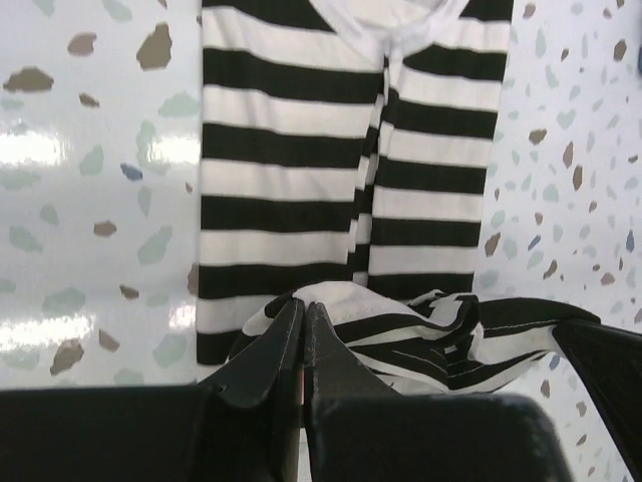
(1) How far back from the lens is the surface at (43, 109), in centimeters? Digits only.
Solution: 18.1
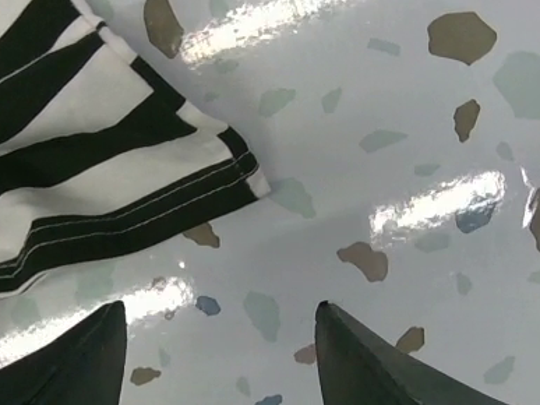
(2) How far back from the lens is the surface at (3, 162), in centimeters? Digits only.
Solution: 20.0
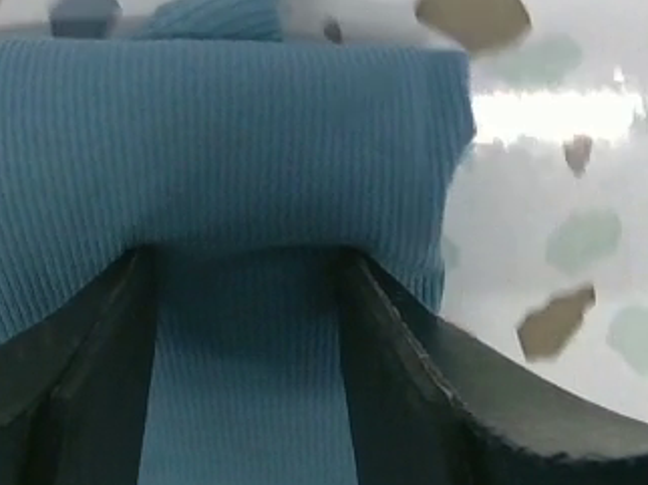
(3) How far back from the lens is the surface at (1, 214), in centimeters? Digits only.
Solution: 14.2
